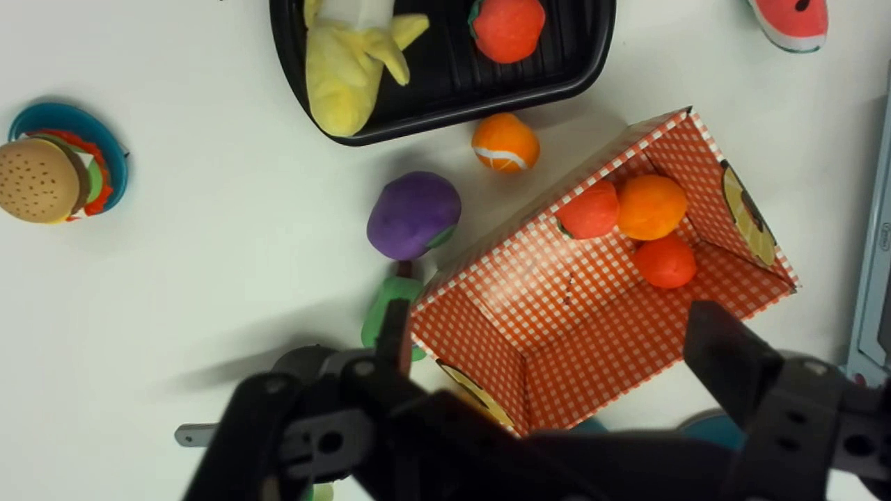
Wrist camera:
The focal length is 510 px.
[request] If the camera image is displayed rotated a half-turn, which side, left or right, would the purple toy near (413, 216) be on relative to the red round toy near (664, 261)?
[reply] right
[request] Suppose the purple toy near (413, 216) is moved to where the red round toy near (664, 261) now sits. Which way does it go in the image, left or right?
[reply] right
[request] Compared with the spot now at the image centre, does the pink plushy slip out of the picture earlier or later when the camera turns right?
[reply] later
